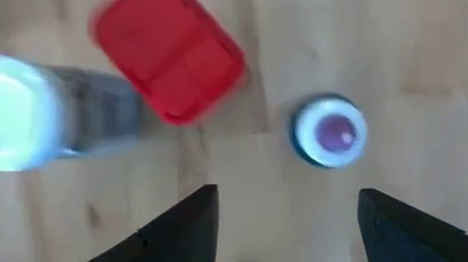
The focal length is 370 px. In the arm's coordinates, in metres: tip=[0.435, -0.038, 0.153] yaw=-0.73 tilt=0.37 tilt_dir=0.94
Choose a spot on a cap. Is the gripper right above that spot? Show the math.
Cap: at (1, 106)
Spot straight below the gripper: (280, 170)
Error right in the image ~ -0.107 m
Error up in the image ~ 0.031 m
Image right, in the arm's axes = (cos(yaw), sin(yaw)) = (cos(-0.73), sin(-0.73)) = (0.745, -0.667)
Image up, in the arm's axes = (-sin(yaw), cos(yaw)) = (0.667, 0.745)
Move = error right * image right + error up * image up = -0.107 * (0.745, -0.667) + 0.031 * (0.667, 0.745) = (-0.059, 0.094) m
Target = tip + move = (0.435, -0.038) + (-0.059, 0.094) = (0.376, 0.056) m
Length of the move = sqrt((-0.059)**2 + 0.094**2) = 0.111 m
Lined up (within 0.02 m)? 0.111 >= 0.02, so no
